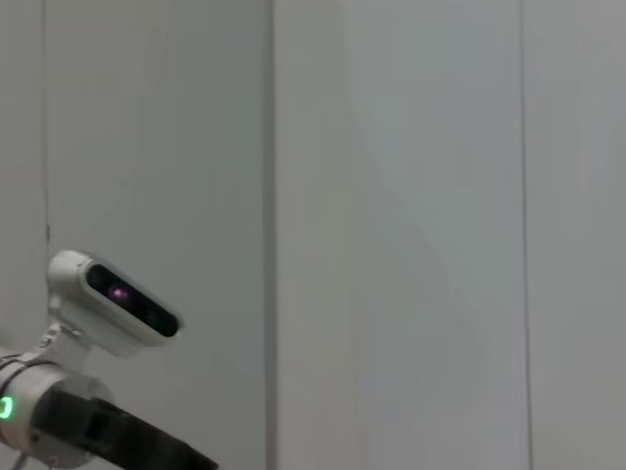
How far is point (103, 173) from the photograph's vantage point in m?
1.44

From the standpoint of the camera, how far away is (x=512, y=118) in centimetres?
74.2

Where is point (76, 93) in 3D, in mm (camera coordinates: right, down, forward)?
(-383, -228, 1432)

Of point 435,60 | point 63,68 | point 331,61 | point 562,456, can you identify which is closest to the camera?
point 562,456

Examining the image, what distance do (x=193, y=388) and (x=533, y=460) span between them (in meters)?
0.85

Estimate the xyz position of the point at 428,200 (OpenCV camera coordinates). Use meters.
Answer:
(0.116, -0.034, 0.885)

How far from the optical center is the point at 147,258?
4.780ft

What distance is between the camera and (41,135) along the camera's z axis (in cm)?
142.6

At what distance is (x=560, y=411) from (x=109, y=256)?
36.78 inches

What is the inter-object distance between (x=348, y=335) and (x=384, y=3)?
0.40 meters

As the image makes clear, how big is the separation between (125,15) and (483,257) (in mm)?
879

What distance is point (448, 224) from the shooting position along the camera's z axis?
2.770 ft

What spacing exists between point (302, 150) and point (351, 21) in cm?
25.0

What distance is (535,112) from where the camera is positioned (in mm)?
710

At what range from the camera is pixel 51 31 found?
142.3cm

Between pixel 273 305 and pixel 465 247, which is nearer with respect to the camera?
pixel 465 247

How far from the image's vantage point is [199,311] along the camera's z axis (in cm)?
147.1

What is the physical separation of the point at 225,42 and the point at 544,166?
0.87m

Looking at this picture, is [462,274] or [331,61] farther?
[331,61]

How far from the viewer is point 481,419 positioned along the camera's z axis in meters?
0.79

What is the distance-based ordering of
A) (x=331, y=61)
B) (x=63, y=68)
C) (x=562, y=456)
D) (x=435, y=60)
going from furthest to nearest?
(x=63, y=68), (x=331, y=61), (x=435, y=60), (x=562, y=456)

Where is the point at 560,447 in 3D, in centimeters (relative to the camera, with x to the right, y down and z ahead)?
(19.4, 16.7, 68.7)

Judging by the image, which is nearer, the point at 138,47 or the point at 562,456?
the point at 562,456
